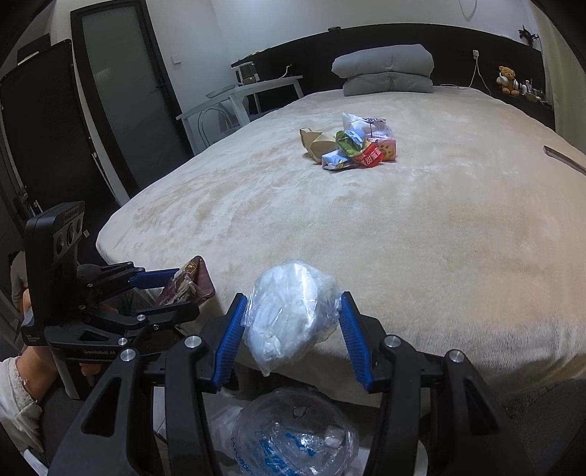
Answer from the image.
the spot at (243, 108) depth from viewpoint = 1173 millimetres
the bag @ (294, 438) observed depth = 388 millimetres
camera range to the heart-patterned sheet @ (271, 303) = heart-patterned sheet not visible
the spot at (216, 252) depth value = 268 millimetres
